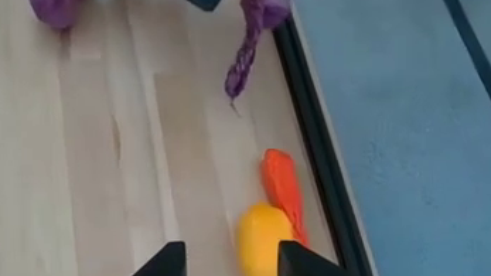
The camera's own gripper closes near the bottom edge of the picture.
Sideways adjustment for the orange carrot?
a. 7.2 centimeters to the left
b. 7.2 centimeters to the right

b

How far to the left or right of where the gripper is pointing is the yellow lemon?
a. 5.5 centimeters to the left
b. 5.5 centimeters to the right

b

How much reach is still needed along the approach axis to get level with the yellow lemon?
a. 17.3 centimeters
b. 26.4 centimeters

b

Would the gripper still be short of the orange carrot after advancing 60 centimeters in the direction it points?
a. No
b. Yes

a

